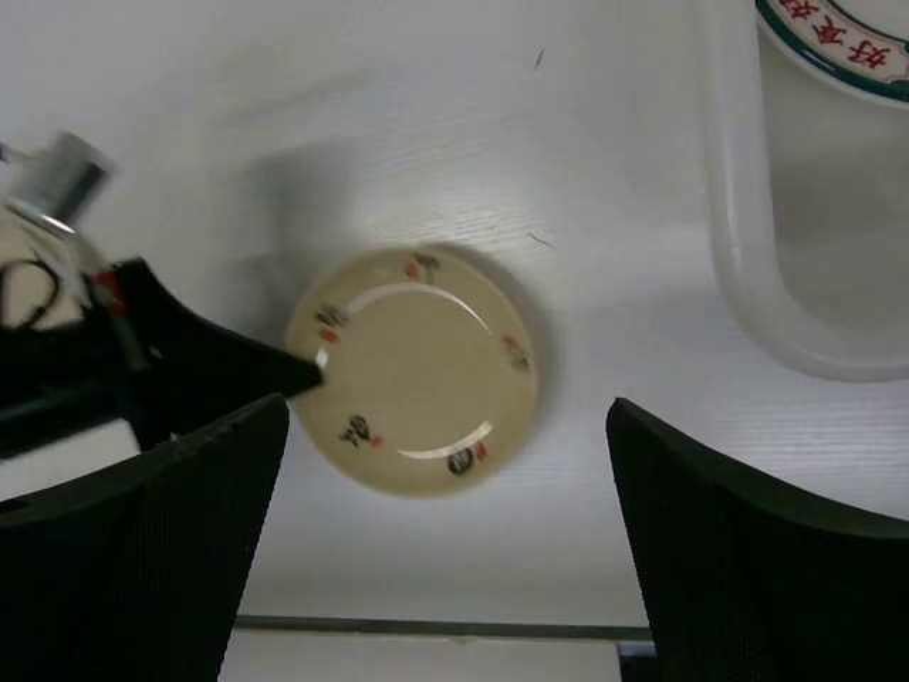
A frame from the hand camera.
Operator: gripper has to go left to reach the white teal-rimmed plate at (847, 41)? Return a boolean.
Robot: False
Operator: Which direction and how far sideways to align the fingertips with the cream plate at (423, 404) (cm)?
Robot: 2.1 centimeters to the left
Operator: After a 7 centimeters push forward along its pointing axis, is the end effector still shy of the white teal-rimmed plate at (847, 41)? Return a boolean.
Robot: True
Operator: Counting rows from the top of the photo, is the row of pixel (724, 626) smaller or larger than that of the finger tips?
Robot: Larger
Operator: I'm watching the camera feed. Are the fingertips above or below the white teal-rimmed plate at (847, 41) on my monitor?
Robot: Below
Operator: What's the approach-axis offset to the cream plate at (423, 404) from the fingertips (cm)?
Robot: 10.7 centimeters
